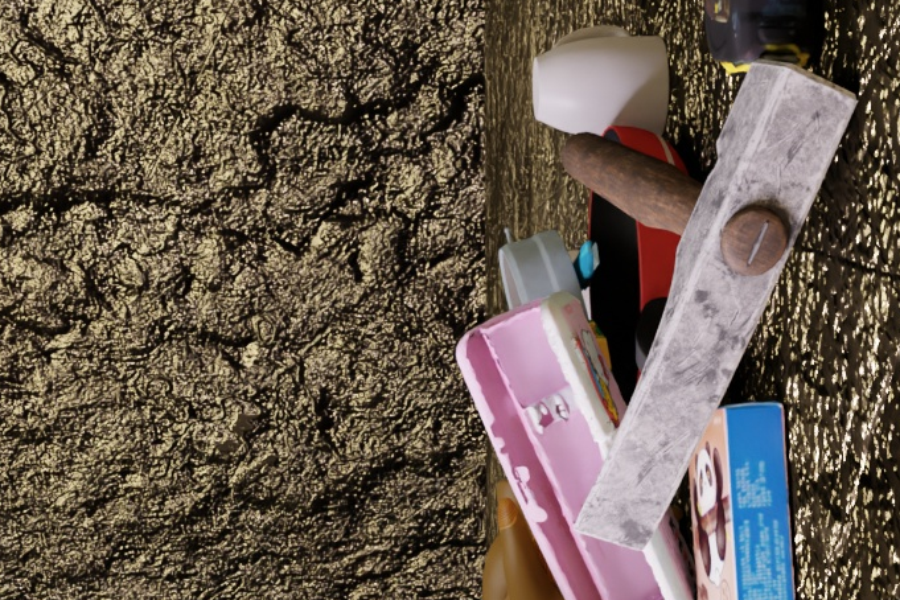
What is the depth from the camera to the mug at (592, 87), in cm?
88.2
